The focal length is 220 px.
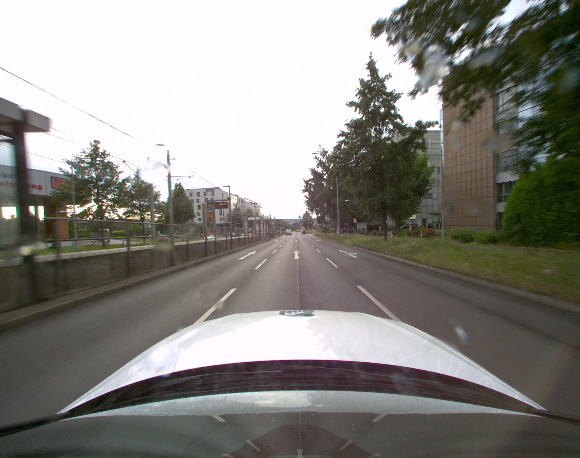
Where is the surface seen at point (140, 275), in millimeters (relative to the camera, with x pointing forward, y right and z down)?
(7125, -5041, 1545)

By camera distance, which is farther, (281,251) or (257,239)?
(257,239)

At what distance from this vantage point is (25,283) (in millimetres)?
4211

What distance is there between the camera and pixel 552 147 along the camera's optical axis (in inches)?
182

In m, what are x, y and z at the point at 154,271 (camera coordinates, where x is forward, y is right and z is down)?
(7.85, -5.05, 1.56)

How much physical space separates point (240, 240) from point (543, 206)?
1998cm

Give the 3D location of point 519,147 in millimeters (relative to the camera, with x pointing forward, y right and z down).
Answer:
(5171, 5369, -1876)

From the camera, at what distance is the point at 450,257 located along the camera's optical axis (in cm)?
795

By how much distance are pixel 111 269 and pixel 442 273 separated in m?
10.1

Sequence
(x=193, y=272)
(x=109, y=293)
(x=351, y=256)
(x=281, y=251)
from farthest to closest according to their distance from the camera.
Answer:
(x=281, y=251) > (x=351, y=256) > (x=193, y=272) > (x=109, y=293)

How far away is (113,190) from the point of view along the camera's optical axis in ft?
93.0

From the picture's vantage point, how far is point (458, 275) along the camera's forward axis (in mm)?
6596

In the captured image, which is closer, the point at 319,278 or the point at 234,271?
the point at 319,278

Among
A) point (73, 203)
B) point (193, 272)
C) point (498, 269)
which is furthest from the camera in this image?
point (73, 203)

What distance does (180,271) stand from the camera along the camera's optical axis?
8478 mm

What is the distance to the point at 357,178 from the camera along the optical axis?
15.4 m

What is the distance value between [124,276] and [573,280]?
1100 centimetres

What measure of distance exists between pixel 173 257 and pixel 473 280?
1057 cm

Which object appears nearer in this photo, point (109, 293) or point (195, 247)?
point (109, 293)

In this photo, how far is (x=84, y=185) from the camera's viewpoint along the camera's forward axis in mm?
26619

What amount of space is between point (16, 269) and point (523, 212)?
19582 mm

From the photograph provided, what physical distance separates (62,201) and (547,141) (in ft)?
133

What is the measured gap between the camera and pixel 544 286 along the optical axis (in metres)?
4.64
